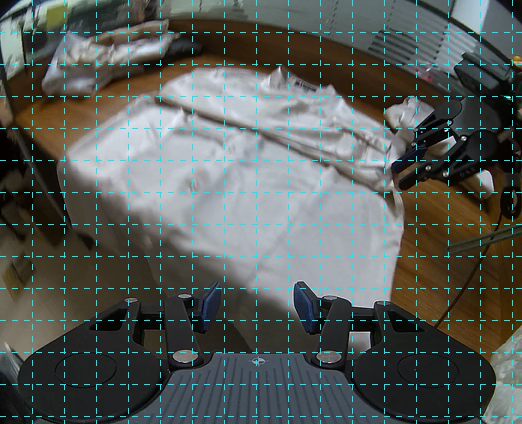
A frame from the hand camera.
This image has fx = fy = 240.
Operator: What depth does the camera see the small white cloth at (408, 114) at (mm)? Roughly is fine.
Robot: 378
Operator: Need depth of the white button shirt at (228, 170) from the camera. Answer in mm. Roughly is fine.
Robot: 288
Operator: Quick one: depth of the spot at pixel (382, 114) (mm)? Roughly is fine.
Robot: 487
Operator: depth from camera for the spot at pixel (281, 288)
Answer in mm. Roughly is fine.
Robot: 208
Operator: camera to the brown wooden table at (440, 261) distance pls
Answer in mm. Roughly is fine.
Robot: 250
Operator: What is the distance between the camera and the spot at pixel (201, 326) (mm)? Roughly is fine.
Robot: 94
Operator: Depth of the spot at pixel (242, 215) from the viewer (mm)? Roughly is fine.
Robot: 251
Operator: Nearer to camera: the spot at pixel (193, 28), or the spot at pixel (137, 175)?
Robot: spot at pixel (137, 175)
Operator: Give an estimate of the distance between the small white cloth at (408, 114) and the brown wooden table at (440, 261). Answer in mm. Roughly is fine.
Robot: 297
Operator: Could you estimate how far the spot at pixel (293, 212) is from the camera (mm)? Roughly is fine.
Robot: 262
